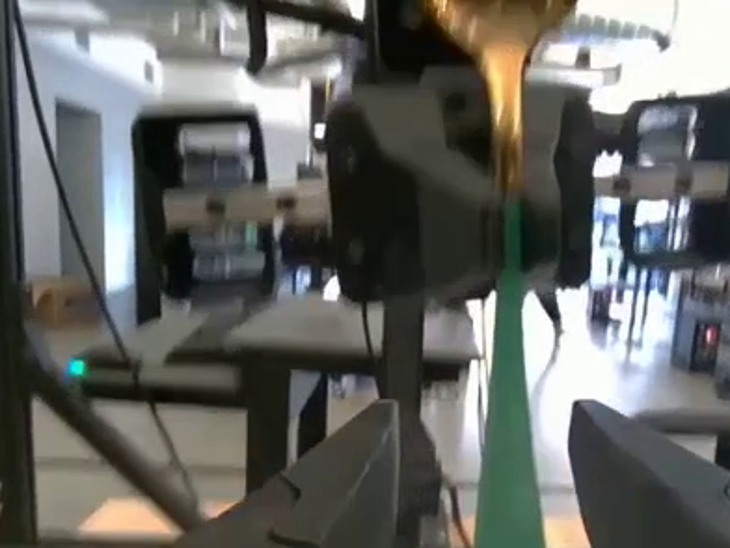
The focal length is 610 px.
Give the distance from the end effector fingertips to the green-handled gold spoon located at [498, 15]. In millimetres, please.
Measured at the fingertips, my distance to the green-handled gold spoon located at [498, 15] is 123 mm.

